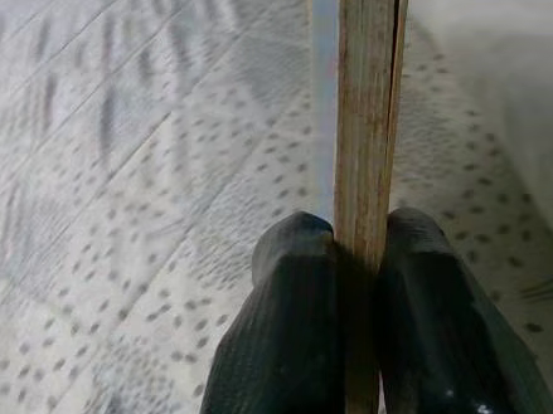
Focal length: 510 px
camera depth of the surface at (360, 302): 0.083 meters
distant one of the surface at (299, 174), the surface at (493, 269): the surface at (299, 174)
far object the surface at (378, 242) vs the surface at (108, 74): the surface at (108, 74)
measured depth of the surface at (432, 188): 0.346 meters
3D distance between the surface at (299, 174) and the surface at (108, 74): 0.259 meters
